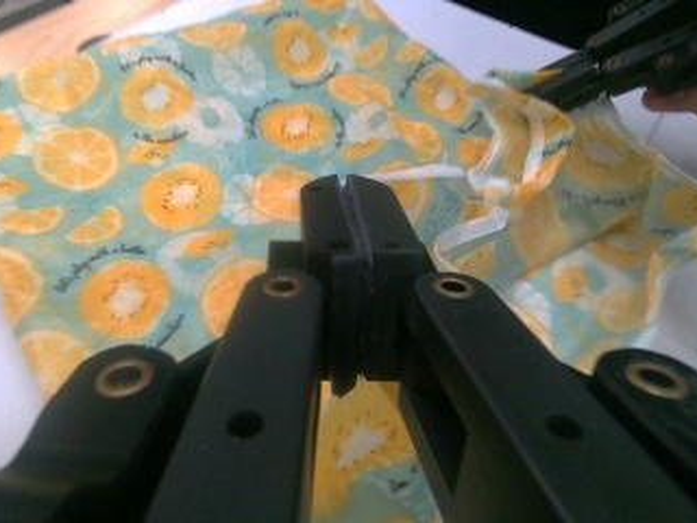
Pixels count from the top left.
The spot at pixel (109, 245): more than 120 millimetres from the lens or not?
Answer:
Yes
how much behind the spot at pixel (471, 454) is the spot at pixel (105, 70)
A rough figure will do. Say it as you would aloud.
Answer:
Two hundred thirty-five millimetres
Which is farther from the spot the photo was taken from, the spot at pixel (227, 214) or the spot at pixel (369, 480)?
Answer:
The spot at pixel (227, 214)
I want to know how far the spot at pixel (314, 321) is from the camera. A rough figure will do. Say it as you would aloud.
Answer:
Seventy-four millimetres
